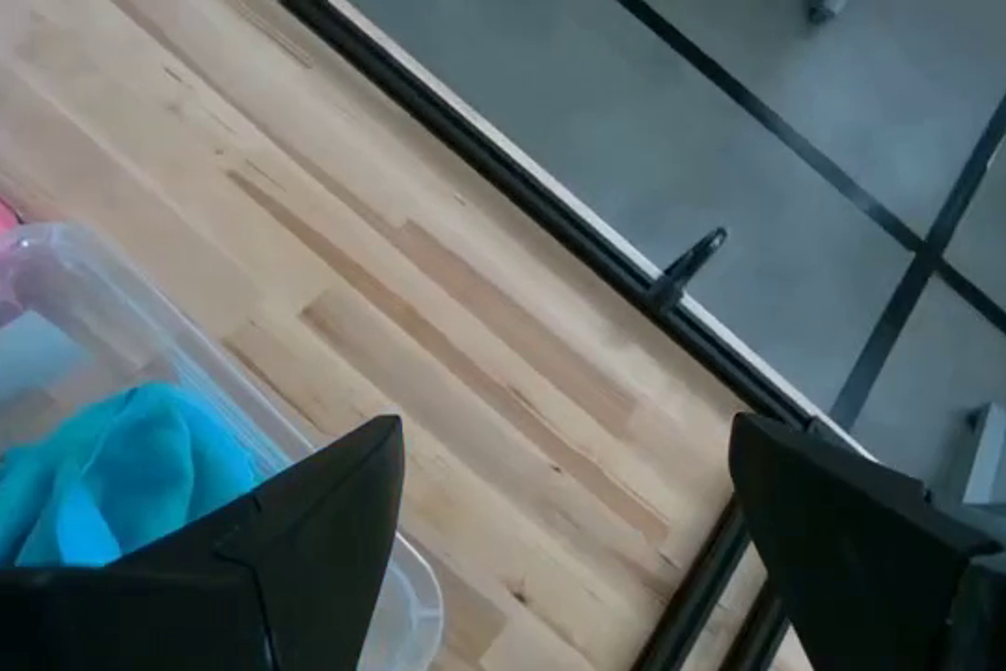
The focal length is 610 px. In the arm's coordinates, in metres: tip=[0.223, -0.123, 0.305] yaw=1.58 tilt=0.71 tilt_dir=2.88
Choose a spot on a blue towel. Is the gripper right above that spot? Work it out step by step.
Blue towel: at (140, 465)
Going straight down, the gripper lands at: (427, 513)
Gap right in the image ≈ -0.142 m
Gap up in the image ≈ 0.014 m
Image right, in the arm's axes = (cos(yaw), sin(yaw)) = (cos(1.58), sin(1.58)) = (-0.009, 1.000)
Image up, in the arm's axes = (-sin(yaw), cos(yaw)) = (-1.000, -0.009)
Move = gap right · image right + gap up · image up = -0.142 · (-0.009, 1.000) + 0.014 · (-1.000, -0.009) = (-0.013, -0.142) m
Target = tip + move = (0.223, -0.123) + (-0.013, -0.142) = (0.210, -0.265) m
Length of the move = √((-0.013)² + (-0.142)²) = 0.143 m
Lined up (within 0.02 m)? 0.143 ≥ 0.02, so no
